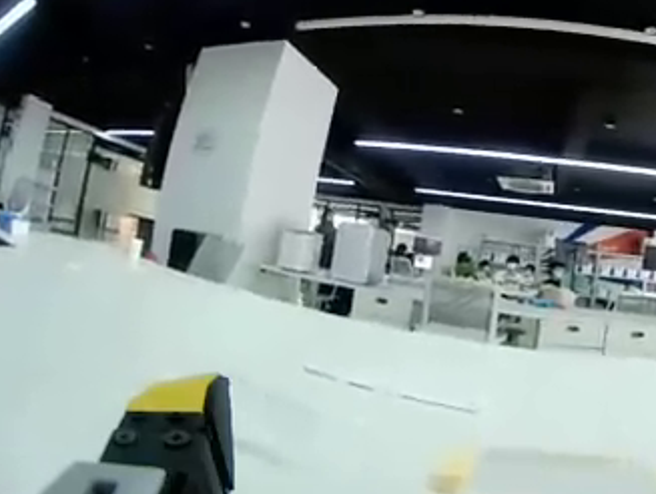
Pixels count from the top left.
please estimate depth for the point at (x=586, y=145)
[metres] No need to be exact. approx. 4.00 metres
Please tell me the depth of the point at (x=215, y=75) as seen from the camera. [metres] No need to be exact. approx. 3.65 metres
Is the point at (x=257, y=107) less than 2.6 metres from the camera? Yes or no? no
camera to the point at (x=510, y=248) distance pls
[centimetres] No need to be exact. approx. 479 centimetres
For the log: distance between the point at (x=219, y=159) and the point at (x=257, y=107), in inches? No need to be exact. approx. 21 inches
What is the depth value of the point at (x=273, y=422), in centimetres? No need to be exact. approx. 47 centimetres
